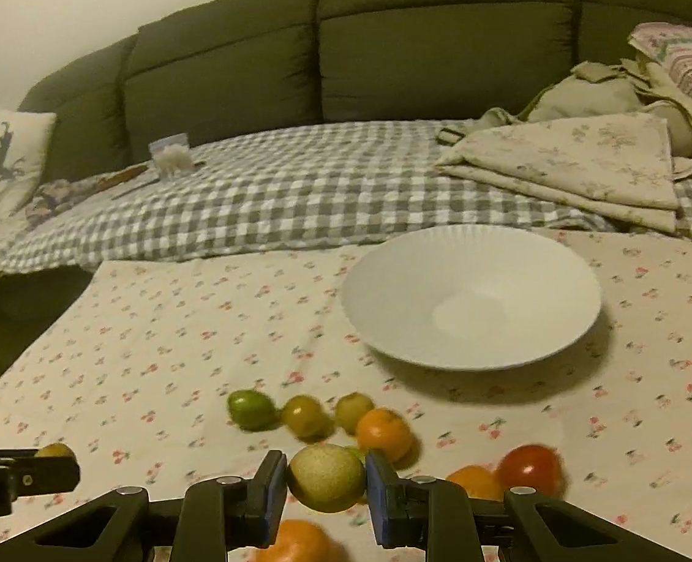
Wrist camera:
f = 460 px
Query: Along the optical axis, what's the offset from the point at [345, 489] to the point at [259, 412]?
Result: approx. 18.9cm
Query: For this image, is the point at [151, 31] less than 200cm away from the camera?
Result: yes
Query: Not the pixel distance, the real one: how far is the point at [259, 412] from the point at [618, 438]?
Result: approx. 24.5cm
Query: Which one is farther, camera-wise: the point at [290, 131] or the point at [326, 352]?
Result: the point at [290, 131]
Query: Tell me the distance from the viewpoint to the point at [3, 498].
Result: approx. 11.3cm
Query: In three-dimensional space, how far apart are the point at [3, 498] and the point at [326, 352]?
Result: approx. 28.3cm
Query: Find the depth of the point at [618, 438].
Result: approx. 24.3cm
Query: Can you estimate how far the point at [290, 131] is from the point at [151, 31]?
Result: approx. 67.2cm
